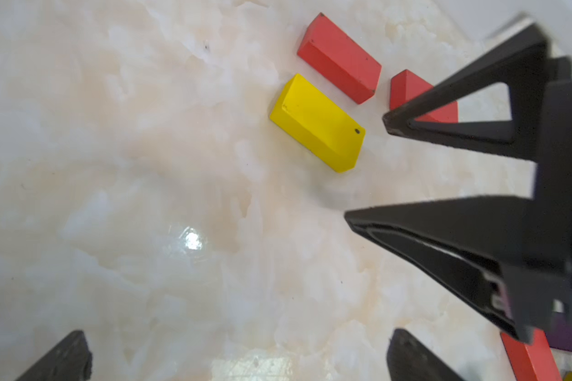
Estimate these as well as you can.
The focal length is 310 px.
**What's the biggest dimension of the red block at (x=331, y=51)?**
It's about 62 mm long.

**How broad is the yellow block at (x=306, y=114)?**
About 33 mm.

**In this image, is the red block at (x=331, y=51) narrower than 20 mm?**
no

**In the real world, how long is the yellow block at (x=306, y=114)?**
I'd put the yellow block at (x=306, y=114) at 61 mm.

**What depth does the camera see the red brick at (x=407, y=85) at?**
The red brick at (x=407, y=85) sits about 233 mm away.

